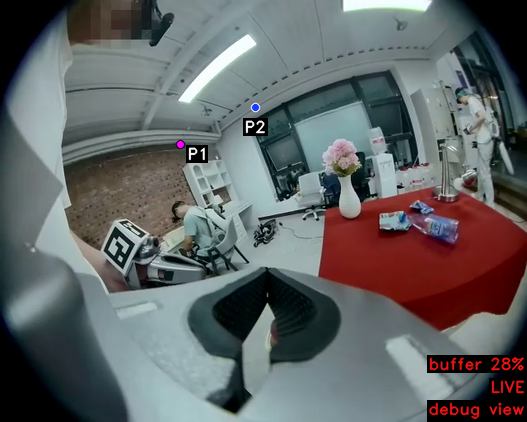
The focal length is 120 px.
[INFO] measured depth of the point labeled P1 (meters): 2.27
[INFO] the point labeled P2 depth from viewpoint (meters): 2.35
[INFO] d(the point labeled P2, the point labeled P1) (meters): 1.88
